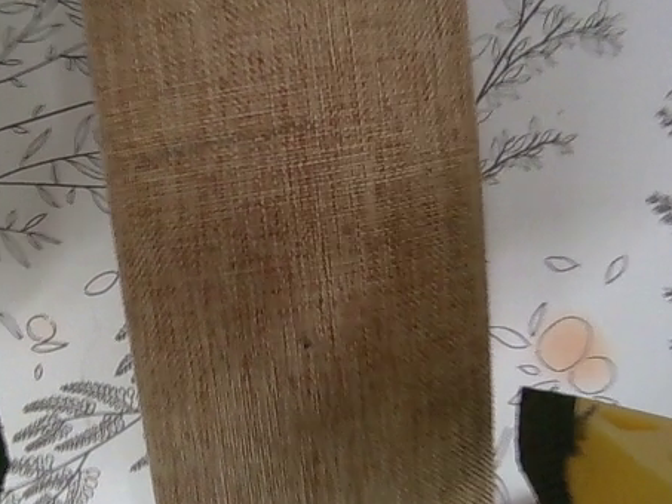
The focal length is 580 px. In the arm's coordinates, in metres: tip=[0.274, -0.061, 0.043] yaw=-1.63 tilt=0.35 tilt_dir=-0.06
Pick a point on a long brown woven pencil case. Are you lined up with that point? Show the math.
Long brown woven pencil case: pixel (291, 224)
Where the gripper would land: (265, 427)
Gap right in the image ≈ 0.005 m
Gap up in the image ≈ 0.033 m
Image right, in the arm's axes = (cos(yaw), sin(yaw)) = (cos(-1.63), sin(-1.63)) = (-0.059, -0.998)
Image up, in the arm's axes = (-sin(yaw), cos(yaw)) = (0.998, -0.059)
Move = gap right * image right + gap up * image up = 0.005 * (-0.059, -0.998) + 0.033 * (0.998, -0.059) = (0.033, -0.007) m
Goal = tip + move = (0.274, -0.061) + (0.033, -0.007) = (0.307, -0.068) m
Distance to move = sqrt(0.033^2 + (-0.007)^2) = 0.034 m
Lined up (within 0.02 m)? 0.034 >= 0.02, so no
